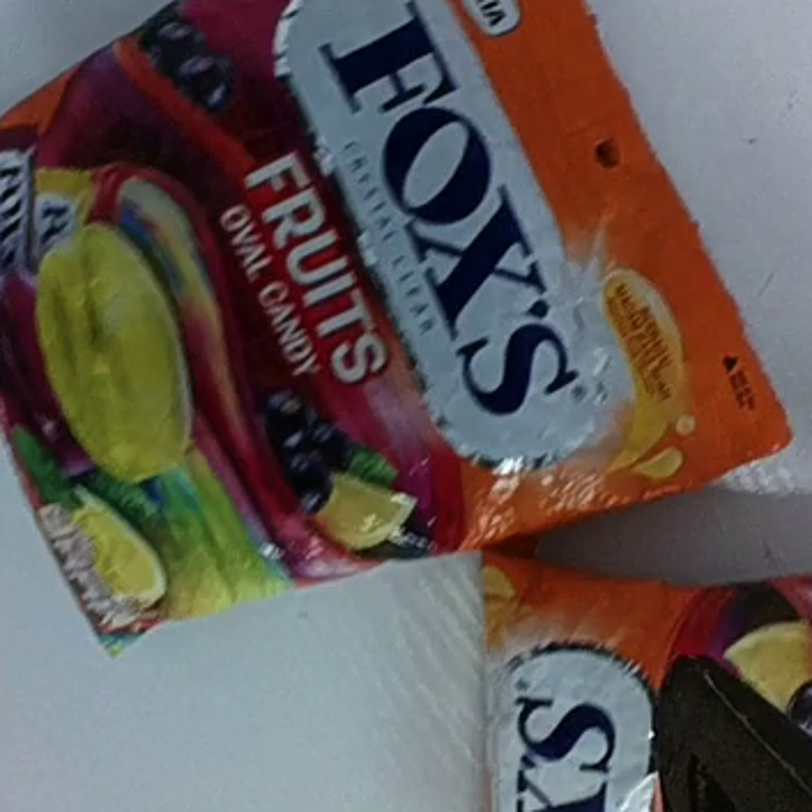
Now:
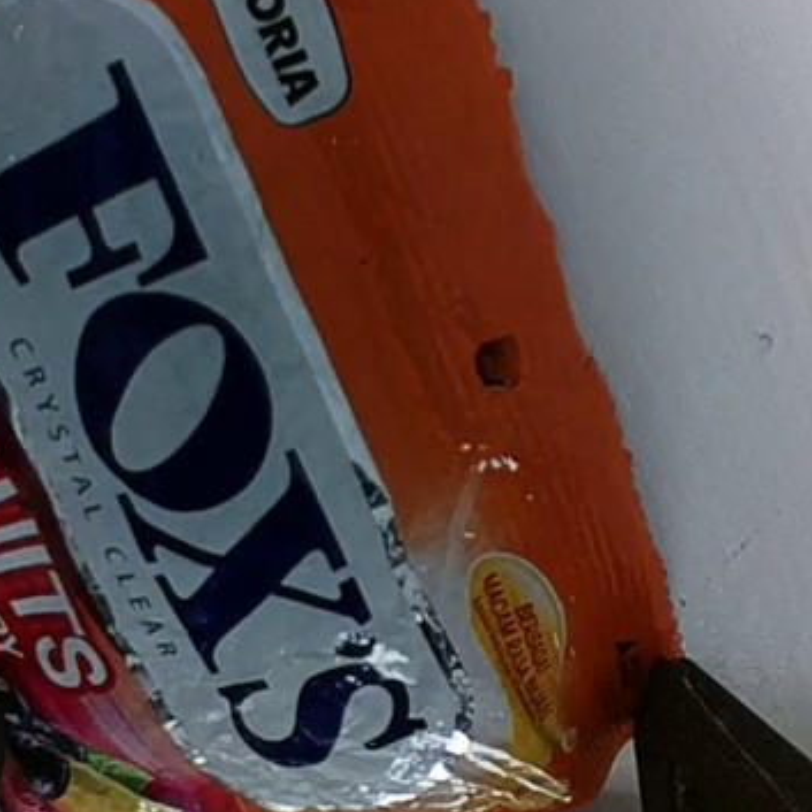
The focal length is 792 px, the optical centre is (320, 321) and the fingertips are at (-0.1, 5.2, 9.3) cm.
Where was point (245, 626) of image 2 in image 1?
[475, 298]
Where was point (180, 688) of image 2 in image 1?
[434, 355]
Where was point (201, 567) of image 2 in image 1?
[452, 258]
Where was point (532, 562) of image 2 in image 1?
[646, 278]
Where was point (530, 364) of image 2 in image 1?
[625, 158]
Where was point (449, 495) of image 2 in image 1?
[590, 229]
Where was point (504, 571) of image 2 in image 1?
[629, 283]
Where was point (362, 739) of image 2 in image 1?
[543, 385]
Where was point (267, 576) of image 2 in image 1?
[489, 263]
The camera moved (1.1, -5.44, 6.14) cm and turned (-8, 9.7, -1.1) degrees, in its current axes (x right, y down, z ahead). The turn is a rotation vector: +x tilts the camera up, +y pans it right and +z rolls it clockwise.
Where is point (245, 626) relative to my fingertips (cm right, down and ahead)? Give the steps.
Match in image 1: (475, 298)
Lens distortion: large, but it mostly cancels out here
With the camera's turn undone = (475, 298) rotated by (8, -9.7, 1.1) degrees = (341, 189)
Disparity in y = 189 - 626 = -437 px
Pixels from centre = 189 - 321 = -132 px
Depth = (focal length × move down - pixels from centre × move ahead) / disparity = (792 × (-5.44) - (-132) × 6.14) / (-437) = (-4308.48 - (-810.48)) / (-437) = -3498 / (-437) = 8.0 cm
Right of the camera ≈ -0.8 cm
Down from the camera ≈ 3.3 cm
Offset = (right, down, depth) - fingertips = (-0.8, 3.3, 8.0) - (-0.1, 5.2, 9.3) = (-0.7, -1.9, -1.3) cm
If I closed now, would that point be between the fingertips? no
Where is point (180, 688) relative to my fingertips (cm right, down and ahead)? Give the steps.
Match in image 1: (434, 355)
Lens distortion: large, but it mostly cancels out here
With the camera's turn undone = (434, 355) rotated by (8, -9.7, 1.1) degrees = (299, 245)
Disparity in y = 245 - 688 = -443 px
Pixels from centre = 245 - 321 = -76 px
Depth = (focal length × move down - pixels from centre × move ahead) / disparity = (792 × (-5.44) - (-76) × 6.14) / (-443) = (-4308.48 - (-466.64)) / (-443) = -3841.84 / (-443) = 8.7 cm
Right of the camera ≈ -1.7 cm
Down from the camera ≈ 4.4 cm
Offset = (right, down, depth) - fingertips = (-1.7, 4.4, 8.7) - (-0.1, 5.2, 9.3) = (-1.6, -0.8, -0.6) cm
If I closed now, would that point be between the fingertips? maybe
